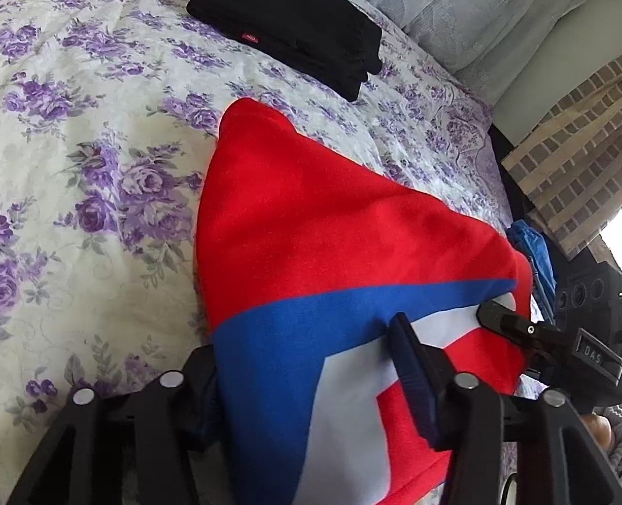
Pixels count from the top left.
- Can you tell if the folded black garment located at x=290, y=22 is closer to the camera than point x=301, y=191?
- no
- Can you tell if point x=263, y=395 is closer to the camera than point x=547, y=93?
- yes
- Can you tell if point x=491, y=204 is closer to the camera than point x=448, y=59?
- yes
- Can you tell if point x=494, y=176 is closer to the camera than point x=359, y=67?
- no
- Distance, point x=494, y=176 to the folded black garment located at x=290, y=22? In meters, please. Roughly is fine.
- 0.66 m
- Say how far point x=359, y=67 is from point x=301, y=191. In meters, please. Roughly is fine.
- 0.35 m
